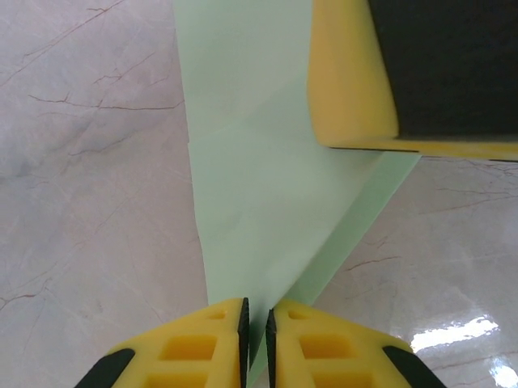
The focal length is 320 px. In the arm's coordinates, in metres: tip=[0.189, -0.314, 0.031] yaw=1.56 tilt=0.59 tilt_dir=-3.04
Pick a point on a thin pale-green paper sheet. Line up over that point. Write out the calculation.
Thin pale-green paper sheet: pixel (285, 204)
Spot straight below the gripper: (257, 313)
Error right in the image ≈ 0.009 m
Error up in the image ≈ 0.034 m
Image right, in the arm's axes = (cos(yaw), sin(yaw)) = (cos(1.56), sin(1.56)) = (0.011, 1.000)
Image up, in the arm's axes = (-sin(yaw), cos(yaw)) = (-1.000, 0.011)
Move = error right × image right + error up × image up = 0.009 × (0.011, 1.000) + 0.034 × (-1.000, 0.011) = (-0.034, 0.009) m
Goal = tip + move = (0.189, -0.314) + (-0.034, 0.009) = (0.155, -0.305) m
Length of the move = √((-0.034)² + 0.009²) = 0.035 m
Lined up before the move (within 0.02 m)? 0.035 ≥ 0.02, so no
